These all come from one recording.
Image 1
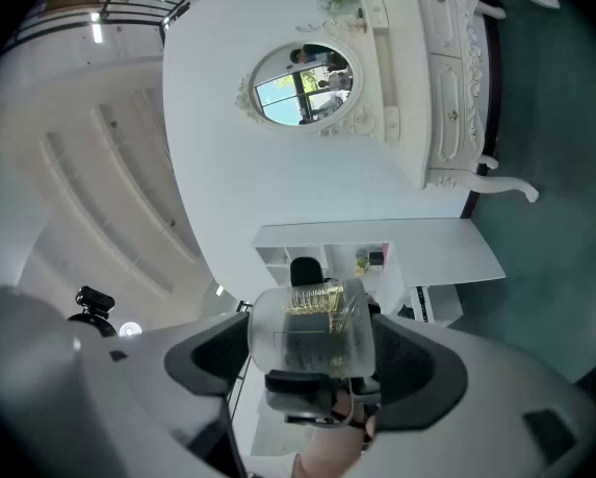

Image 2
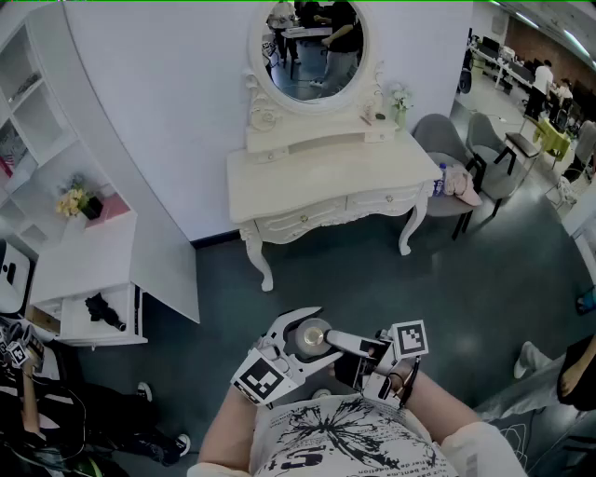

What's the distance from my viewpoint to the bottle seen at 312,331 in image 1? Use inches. Around 3.6 inches
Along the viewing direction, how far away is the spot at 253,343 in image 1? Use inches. Around 3.8 inches
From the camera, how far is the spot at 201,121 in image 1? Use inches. Around 34.8 inches
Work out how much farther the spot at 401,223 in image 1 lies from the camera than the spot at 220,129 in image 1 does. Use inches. Around 7.1 inches
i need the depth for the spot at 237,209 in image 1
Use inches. Around 56.6 inches
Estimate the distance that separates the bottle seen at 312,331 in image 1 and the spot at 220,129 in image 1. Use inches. Around 51.1 inches
